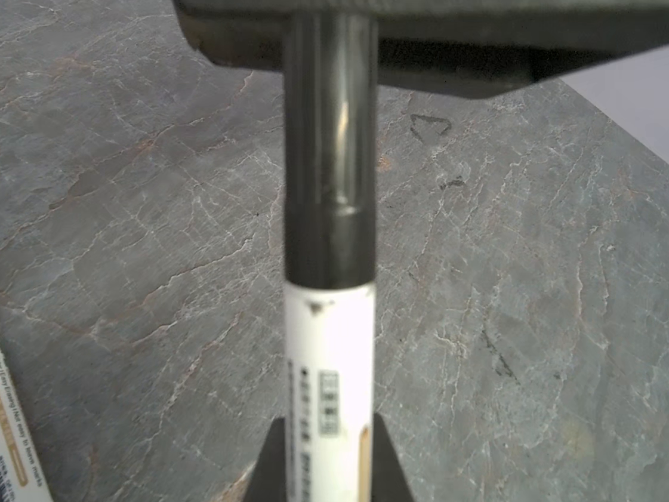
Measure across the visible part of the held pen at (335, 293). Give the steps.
True size ≈ 1.3 cm
Edges: (284, 293), (374, 293)
Size in pixels = 374 - 284 = 90 px
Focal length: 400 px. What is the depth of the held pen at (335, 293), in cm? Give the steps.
Distance = focal length × true size / size in pixels = 400 × 1.3 / 90 = 5.8 cm
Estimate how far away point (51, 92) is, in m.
0.288
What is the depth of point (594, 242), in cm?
33.8
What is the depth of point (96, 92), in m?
0.298
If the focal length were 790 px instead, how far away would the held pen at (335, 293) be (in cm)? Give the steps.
Distance = focal length × true size / size in pixels = 790 × 1.3 / 90 = 11.4 cm
